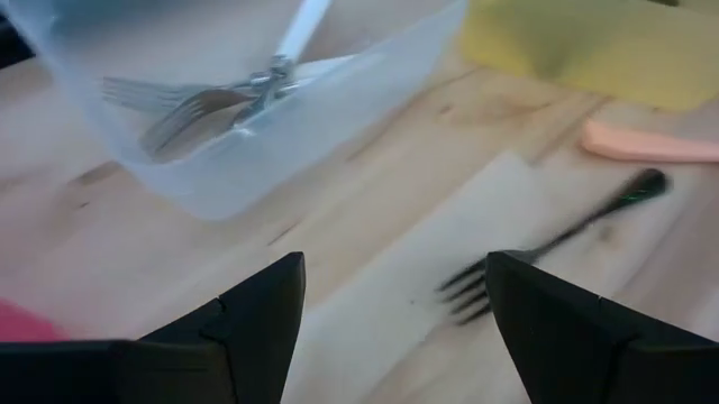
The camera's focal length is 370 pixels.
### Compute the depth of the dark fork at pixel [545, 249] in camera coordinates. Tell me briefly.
Its depth is about 192 mm.

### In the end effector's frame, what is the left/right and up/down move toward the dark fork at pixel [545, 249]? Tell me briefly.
Move 86 mm to the right and 32 mm down.

